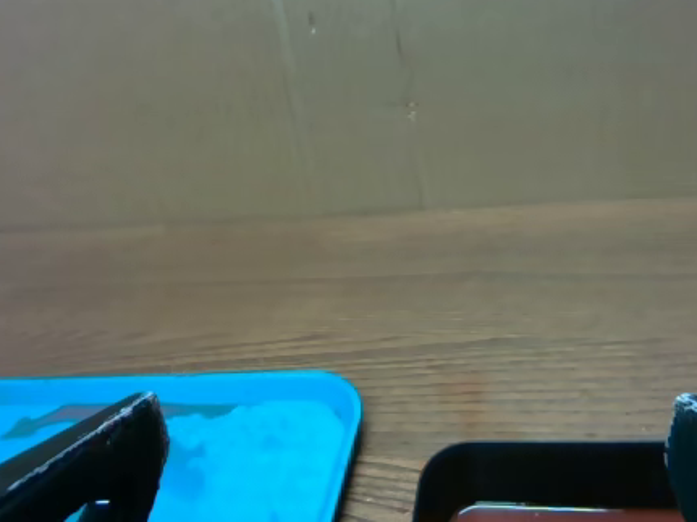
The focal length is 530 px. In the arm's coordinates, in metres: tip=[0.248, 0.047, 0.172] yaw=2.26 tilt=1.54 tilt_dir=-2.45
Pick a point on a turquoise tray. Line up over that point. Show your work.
Turquoise tray: at (262, 425)
Where the gripper would land: below the image
Gap right in the image ≈ -0.135 m
Gap up in the image ≈ 0.190 m
Image right, in the arm's axes = (cos(yaw), sin(yaw)) = (cos(2.26), sin(2.26)) = (-0.636, 0.772)
Image up, in the arm's axes = (-sin(yaw), cos(yaw)) = (-0.772, -0.636)
Move = gap right · image right + gap up · image up = -0.135 · (-0.636, 0.772) + 0.190 · (-0.772, -0.636) = (-0.061, -0.225) m
New position = tip + move = (0.248, 0.047) + (-0.061, -0.225) = (0.187, -0.178) m
Length of the move = √((-0.061)² + (-0.225)²) = 0.233 m
Lined up to begin with (within 0.02 m)? 0.233 ≥ 0.02, so no
